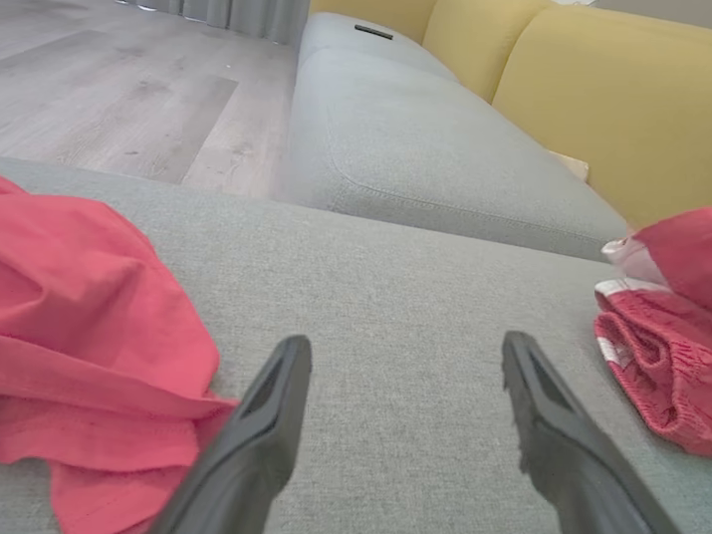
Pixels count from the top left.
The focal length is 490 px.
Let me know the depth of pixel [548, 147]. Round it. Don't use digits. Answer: One hundred twenty-three centimetres
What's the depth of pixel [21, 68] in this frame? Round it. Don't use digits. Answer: One hundred seventy-two centimetres
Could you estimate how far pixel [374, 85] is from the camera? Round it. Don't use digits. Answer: One hundred six centimetres
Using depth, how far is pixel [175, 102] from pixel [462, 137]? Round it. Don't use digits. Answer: One hundred thirty-two centimetres
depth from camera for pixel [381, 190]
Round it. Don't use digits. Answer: Sixty-five centimetres
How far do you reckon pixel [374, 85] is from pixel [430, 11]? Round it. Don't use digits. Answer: One hundred eighty-eight centimetres
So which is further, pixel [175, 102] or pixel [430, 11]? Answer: Pixel [430, 11]
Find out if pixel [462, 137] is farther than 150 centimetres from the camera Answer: Nope
